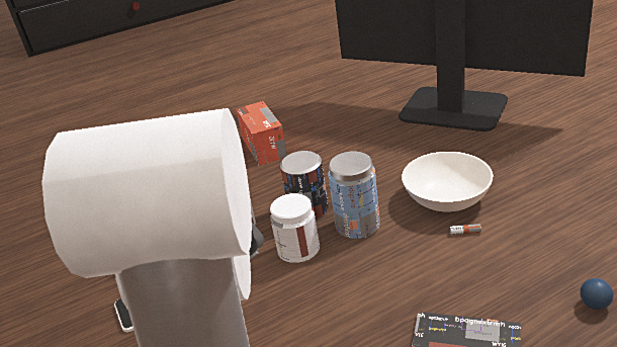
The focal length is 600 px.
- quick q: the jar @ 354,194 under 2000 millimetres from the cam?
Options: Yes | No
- Yes
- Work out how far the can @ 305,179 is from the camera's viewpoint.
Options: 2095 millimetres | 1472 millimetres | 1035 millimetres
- 1035 millimetres
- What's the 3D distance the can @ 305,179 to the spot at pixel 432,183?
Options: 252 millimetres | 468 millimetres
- 252 millimetres
